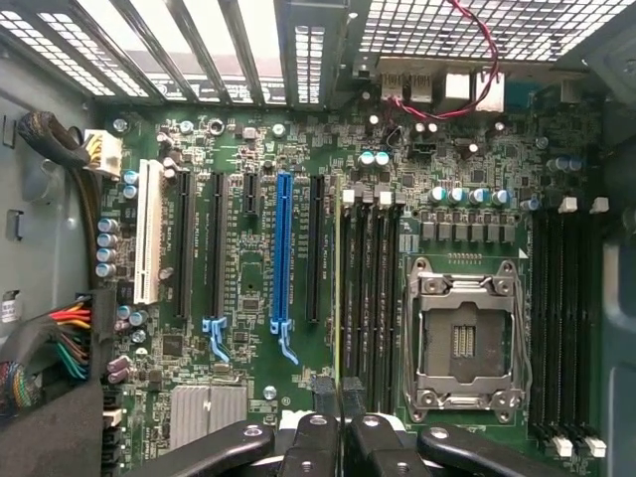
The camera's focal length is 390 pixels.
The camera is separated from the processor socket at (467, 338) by 25.0 cm.
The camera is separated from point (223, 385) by 24.6 cm.
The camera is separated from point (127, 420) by 24.3 cm.
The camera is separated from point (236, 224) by 24.9 cm.
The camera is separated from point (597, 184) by 25.6 cm.
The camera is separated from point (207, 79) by 21.4 cm.
